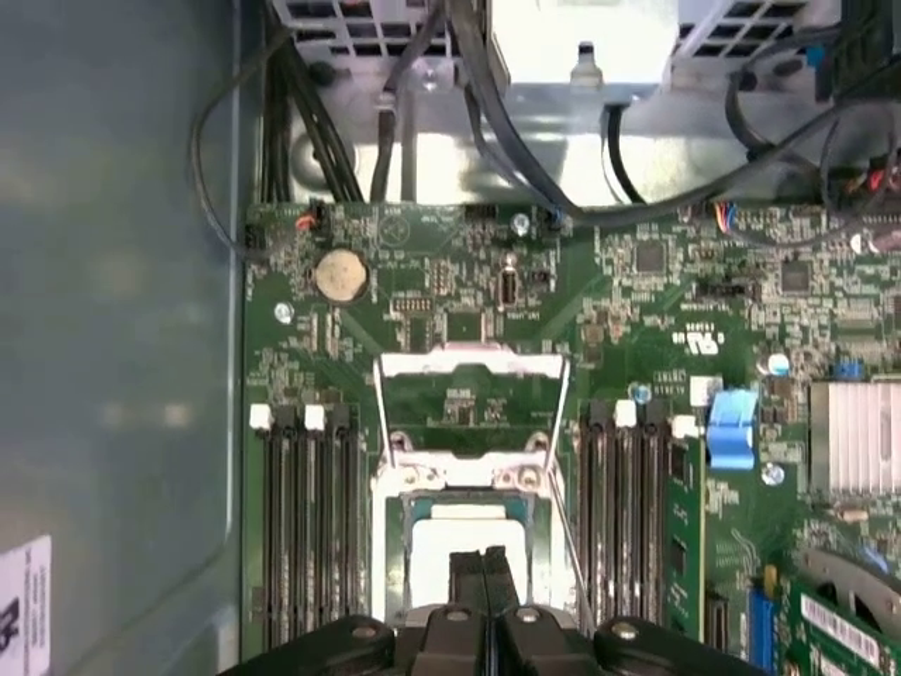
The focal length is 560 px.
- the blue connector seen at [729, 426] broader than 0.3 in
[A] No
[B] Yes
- B
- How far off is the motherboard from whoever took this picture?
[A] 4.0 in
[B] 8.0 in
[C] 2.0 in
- B
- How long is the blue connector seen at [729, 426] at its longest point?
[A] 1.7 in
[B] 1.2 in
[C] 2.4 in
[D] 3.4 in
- B
